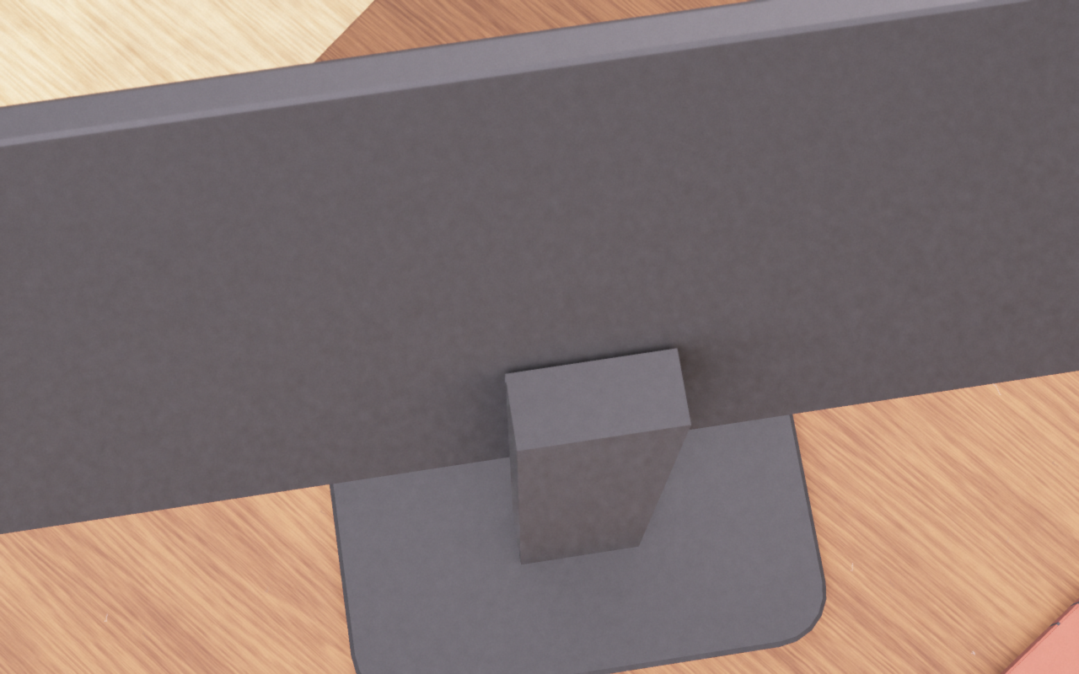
(1) Using depth, how far is the spot at (662, 323) from the spot at (717, 554), in inches? Return JSON.
Solution: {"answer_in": 11.9}
(2) Using depth, how far is the spot at (137, 125) from the spot at (372, 202), in inches? Return JSON.
Solution: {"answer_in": 2.8}
(3) Using depth, how far is the spot at (787, 455) from the spot at (695, 51), in inches? Return JSON.
Solution: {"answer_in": 19.9}
